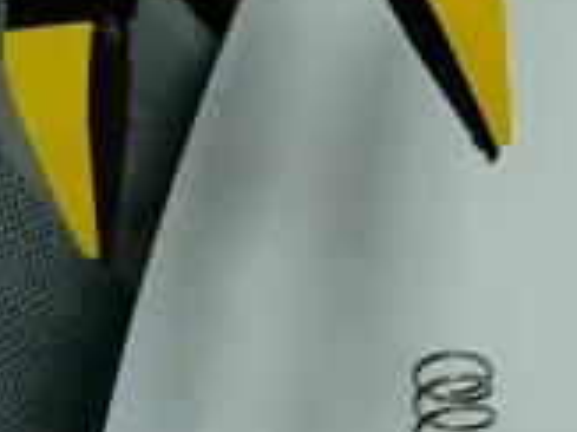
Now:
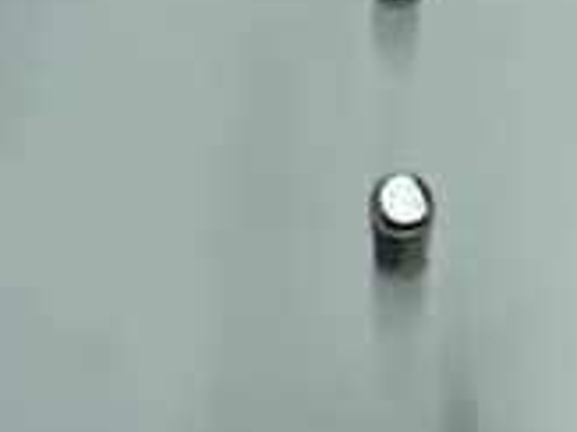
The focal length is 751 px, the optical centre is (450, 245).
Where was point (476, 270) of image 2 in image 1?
out of view
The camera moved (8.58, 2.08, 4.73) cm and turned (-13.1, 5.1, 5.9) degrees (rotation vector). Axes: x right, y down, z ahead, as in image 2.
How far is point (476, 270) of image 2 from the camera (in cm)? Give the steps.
In image 1: out of view, so can't triangulate
Estimated depth ≈ 22.8 cm
